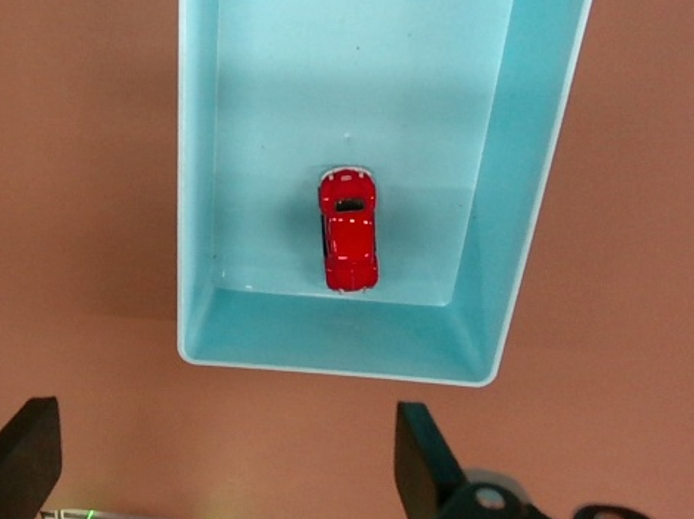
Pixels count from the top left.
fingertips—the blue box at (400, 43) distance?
Around 35.1 cm.
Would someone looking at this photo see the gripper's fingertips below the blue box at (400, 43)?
Yes.
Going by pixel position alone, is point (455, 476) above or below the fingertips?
Below.
